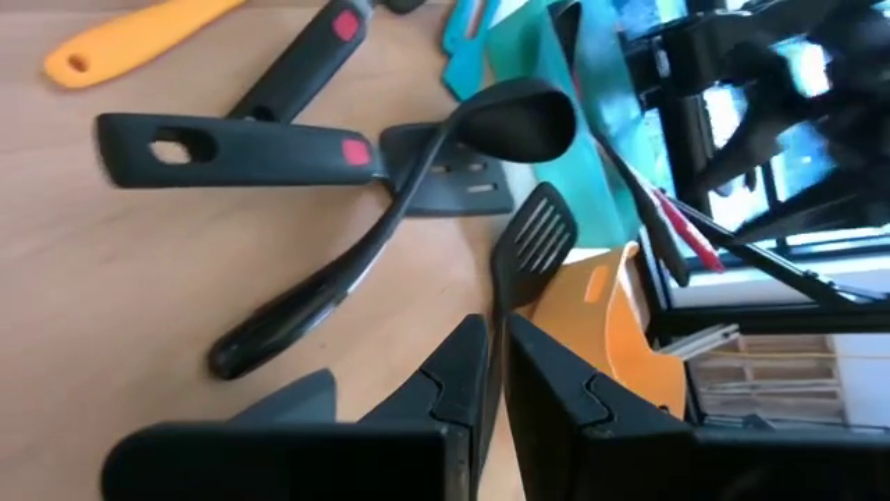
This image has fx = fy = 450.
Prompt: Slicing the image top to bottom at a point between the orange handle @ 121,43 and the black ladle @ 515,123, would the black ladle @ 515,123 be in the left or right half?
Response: Right.

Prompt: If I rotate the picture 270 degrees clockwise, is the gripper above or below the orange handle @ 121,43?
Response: Above.

